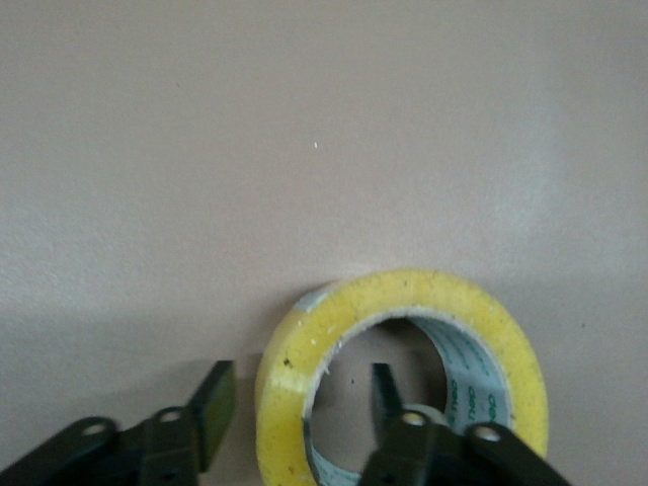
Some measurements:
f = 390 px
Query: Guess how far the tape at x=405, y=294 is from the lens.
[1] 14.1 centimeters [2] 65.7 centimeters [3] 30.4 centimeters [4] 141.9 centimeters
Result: 1
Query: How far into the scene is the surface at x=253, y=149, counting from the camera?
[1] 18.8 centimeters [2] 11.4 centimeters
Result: 1
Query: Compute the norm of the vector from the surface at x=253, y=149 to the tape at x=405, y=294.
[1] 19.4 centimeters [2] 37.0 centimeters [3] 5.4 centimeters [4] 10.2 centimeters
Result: 4
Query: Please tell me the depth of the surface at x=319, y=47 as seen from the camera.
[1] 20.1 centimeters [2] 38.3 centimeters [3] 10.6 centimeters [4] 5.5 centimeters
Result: 1
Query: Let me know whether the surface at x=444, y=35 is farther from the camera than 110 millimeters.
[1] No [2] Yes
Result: 2
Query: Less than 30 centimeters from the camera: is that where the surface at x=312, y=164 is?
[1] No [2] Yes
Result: 2
